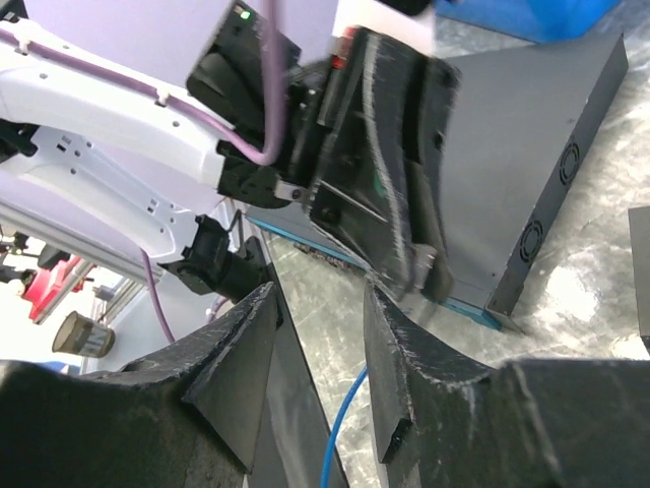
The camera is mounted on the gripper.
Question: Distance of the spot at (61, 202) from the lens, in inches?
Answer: 27.6

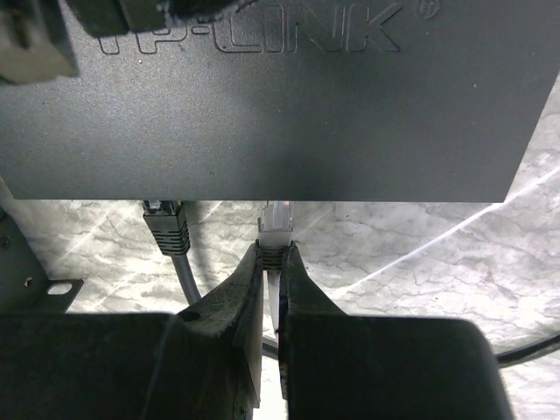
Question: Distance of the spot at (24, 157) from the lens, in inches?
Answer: 4.1

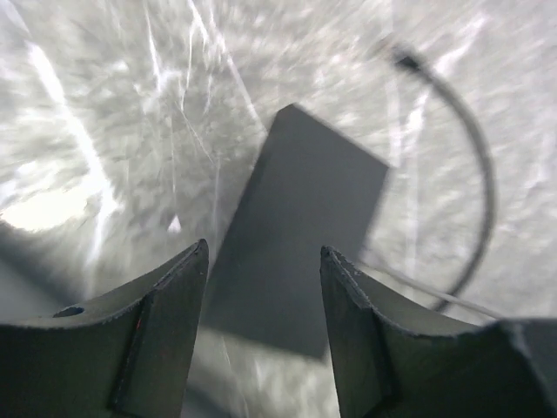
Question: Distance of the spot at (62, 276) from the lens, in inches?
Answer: 7.7

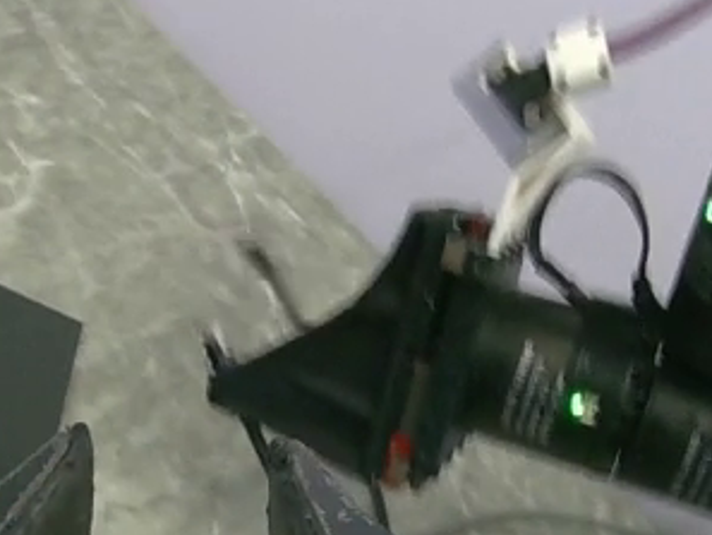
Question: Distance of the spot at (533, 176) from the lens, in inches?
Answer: 12.7

